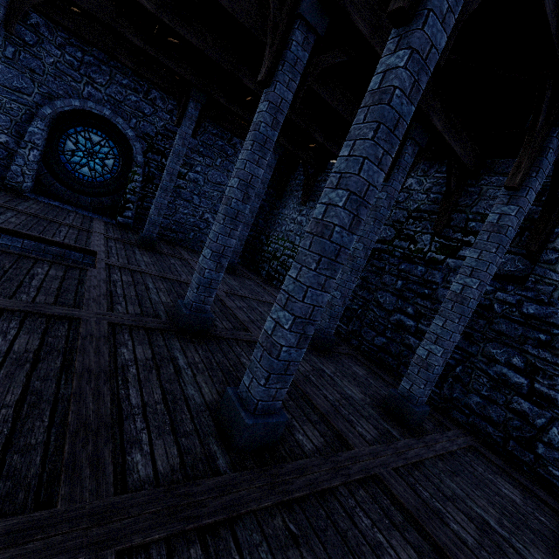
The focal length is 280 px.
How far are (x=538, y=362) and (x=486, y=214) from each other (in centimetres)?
357

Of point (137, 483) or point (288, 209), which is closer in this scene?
point (137, 483)

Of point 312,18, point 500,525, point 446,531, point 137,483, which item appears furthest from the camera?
point 312,18

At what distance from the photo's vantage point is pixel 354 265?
643 cm

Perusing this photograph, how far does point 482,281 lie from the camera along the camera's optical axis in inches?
174

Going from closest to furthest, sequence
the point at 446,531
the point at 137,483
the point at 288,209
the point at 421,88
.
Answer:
1. the point at 137,483
2. the point at 421,88
3. the point at 446,531
4. the point at 288,209

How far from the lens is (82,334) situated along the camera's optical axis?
3479mm

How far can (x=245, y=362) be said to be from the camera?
15.0ft

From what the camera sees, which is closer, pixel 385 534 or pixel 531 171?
pixel 385 534

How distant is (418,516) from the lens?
9.33 feet

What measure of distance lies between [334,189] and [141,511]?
2.87 m

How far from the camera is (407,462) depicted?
3.67 m

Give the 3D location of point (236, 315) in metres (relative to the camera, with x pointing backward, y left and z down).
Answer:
(-6.57, 1.02, 0.85)

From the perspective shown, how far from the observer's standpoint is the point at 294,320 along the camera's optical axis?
8.61 ft

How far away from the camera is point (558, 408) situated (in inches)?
190

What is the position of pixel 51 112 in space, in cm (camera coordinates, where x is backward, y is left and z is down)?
(-934, 761, -559)

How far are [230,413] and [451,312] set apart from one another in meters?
3.83

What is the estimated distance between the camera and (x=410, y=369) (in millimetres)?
4852

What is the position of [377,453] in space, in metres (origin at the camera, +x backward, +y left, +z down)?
(-3.59, -1.26, 2.24)

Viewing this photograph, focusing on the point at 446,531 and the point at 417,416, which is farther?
the point at 417,416

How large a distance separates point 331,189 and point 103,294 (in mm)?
4270

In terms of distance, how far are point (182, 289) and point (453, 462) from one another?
20.5ft

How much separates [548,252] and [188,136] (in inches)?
398
